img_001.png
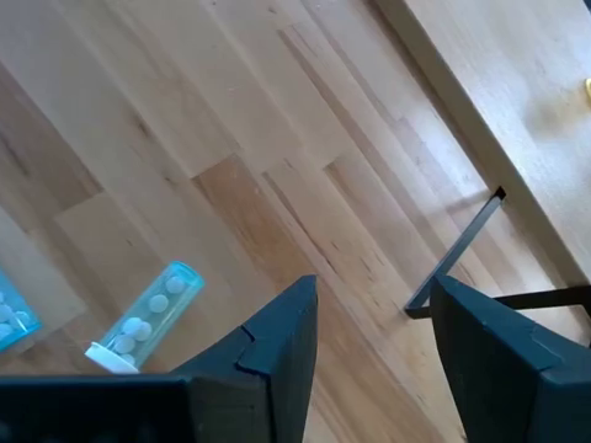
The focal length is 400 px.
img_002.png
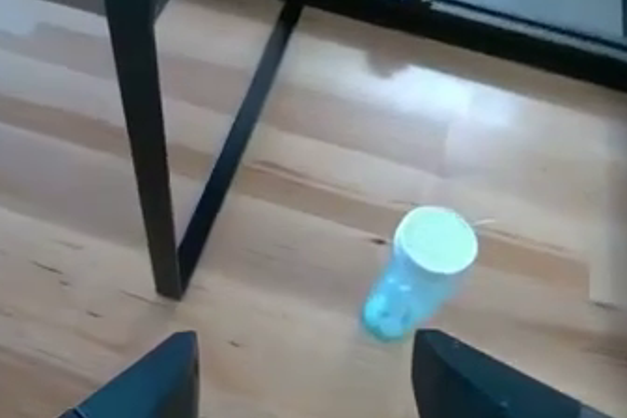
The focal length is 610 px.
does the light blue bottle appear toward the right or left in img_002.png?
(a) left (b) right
b
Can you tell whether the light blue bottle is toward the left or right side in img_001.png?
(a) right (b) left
b
